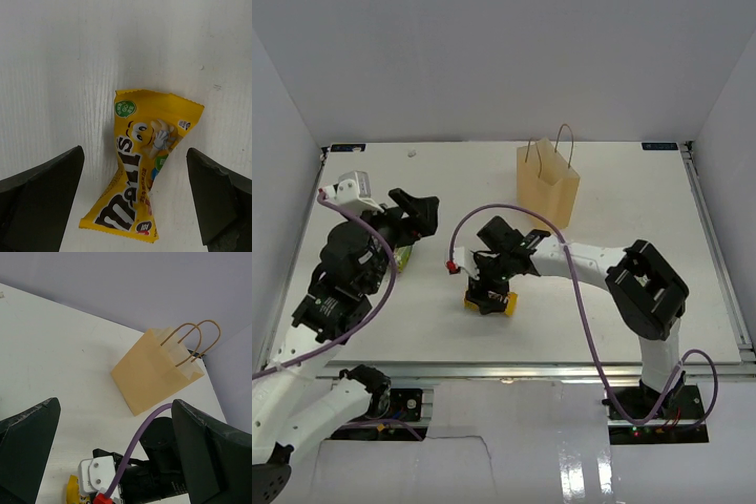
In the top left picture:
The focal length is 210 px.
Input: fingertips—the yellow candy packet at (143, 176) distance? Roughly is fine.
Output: About 2 cm
